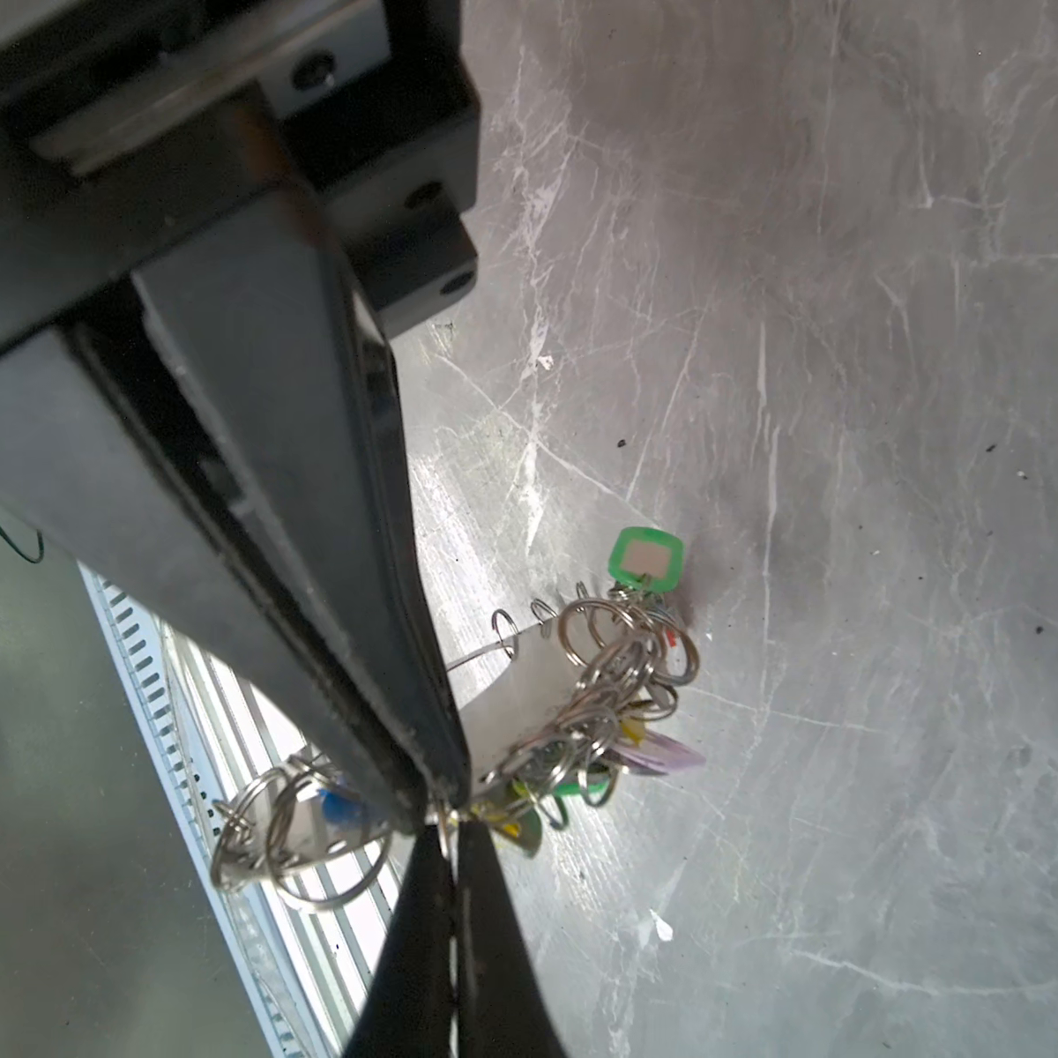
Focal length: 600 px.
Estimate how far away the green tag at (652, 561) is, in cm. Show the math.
Actual size: about 3.0 cm
Edge pixels: (612, 551), (681, 568)
Apparent size = sqrt((681 - 612)^2 + (568 - 551)^2) = 71 px
Distance = focal length * actual size / apparent size = 600 * 3.0 / 71 = 25.4 cm
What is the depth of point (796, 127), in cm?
23.9
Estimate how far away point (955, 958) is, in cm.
22.9
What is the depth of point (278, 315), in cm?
6.5
